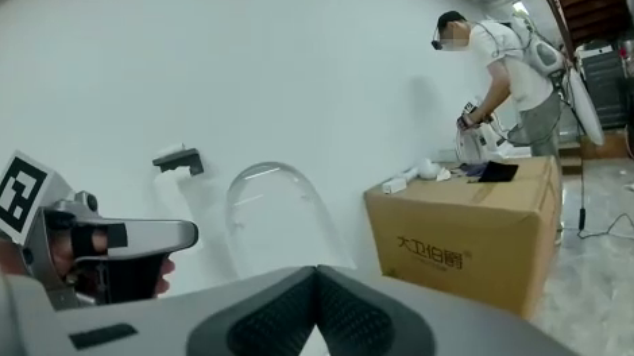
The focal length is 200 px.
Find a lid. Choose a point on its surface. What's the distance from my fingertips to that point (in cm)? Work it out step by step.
Where the fingertips would meet: pixel (300, 262), depth: about 10.7 cm
Lid: pixel (275, 215), depth: about 69.2 cm
Forward = object depth - fingertip depth = 69.2 - 10.7 = 58.5 cm
Right of the fingertips: about -12.2 cm
Down from the fingertips: about 11.7 cm
Total distance = sqrt(forward^2 + right^2 + down^2) = sqrt(58.5^2 + (-12.2)^2 + 11.7^2) = 60.9 cm
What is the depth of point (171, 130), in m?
0.743
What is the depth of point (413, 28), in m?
1.395
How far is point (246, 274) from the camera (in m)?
0.600
